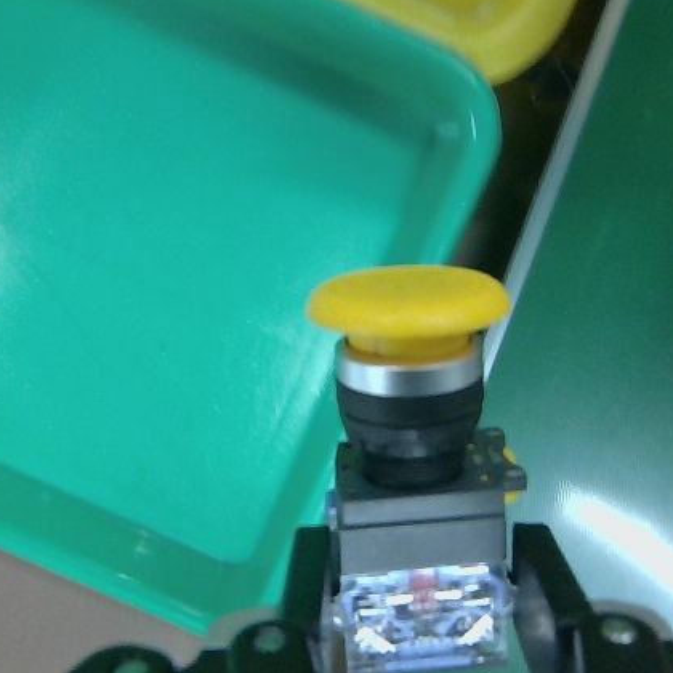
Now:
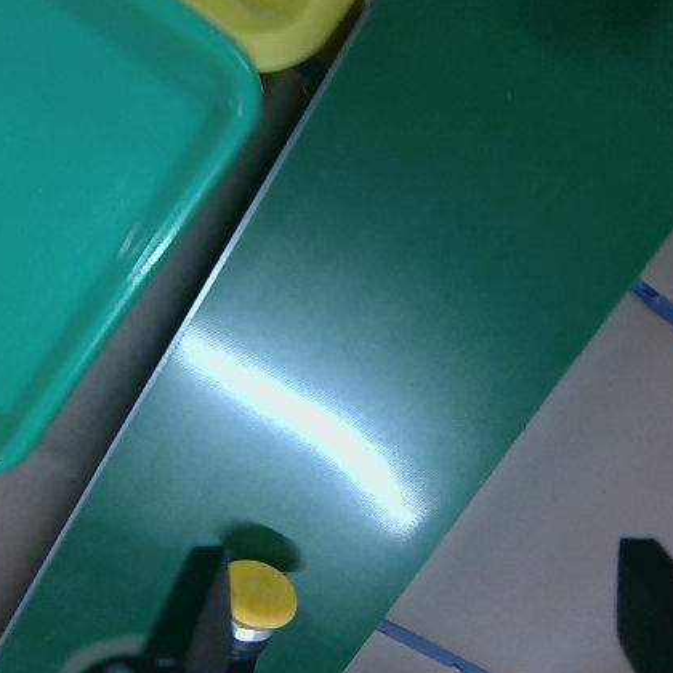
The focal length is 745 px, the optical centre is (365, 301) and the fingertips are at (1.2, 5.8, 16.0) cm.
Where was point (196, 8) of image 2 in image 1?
[402, 21]
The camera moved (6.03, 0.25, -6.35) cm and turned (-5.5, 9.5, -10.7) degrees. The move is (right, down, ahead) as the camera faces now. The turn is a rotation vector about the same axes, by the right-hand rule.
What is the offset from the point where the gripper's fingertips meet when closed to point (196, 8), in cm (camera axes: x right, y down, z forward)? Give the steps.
Match in image 1: (402, 21)
Lens distortion: small
Without the rotation = (402, 21) rotated by (5.5, -9.5, 10.7) degrees = (338, -63)
Disparity in x = 338 - 196 = 142 px
Pixels from centre = 338 - 365 = -27 px
Depth = (focal length * move right - pixels from centre * move ahead) / disparity = (745 * 6.03 - (-27) * (-6.35)) / 142 = (4492.35 - 171.45) / 142 = 4320.9 / 142 = 30.4 cm
Right of the camera = (x - centre x) * depth / focal length = (196 - 365) * 30.4 / 745 = -6.9 cm
Down from the camera = (y - centre y) * depth / focal length = (8 - 301) * 30.4 / 745 = -12.0 cm
From the fingertips = (right, down, depth) - fingertips = (-6.9, -12.0, 30.4) - (1.2, 5.8, 16.0) = (-8.1, -17.8, 14.4) cm
Would the fingertips close on that exact spot? no
